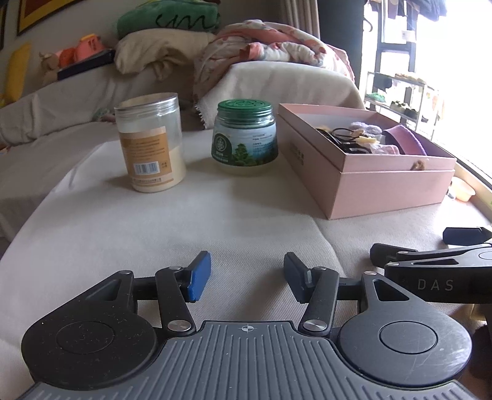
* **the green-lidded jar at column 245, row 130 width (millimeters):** 74
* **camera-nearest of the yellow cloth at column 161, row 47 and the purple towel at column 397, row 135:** purple towel
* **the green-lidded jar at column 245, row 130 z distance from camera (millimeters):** 245
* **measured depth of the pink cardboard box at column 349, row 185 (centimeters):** 19.0
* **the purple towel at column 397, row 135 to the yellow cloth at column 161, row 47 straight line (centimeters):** 89.2
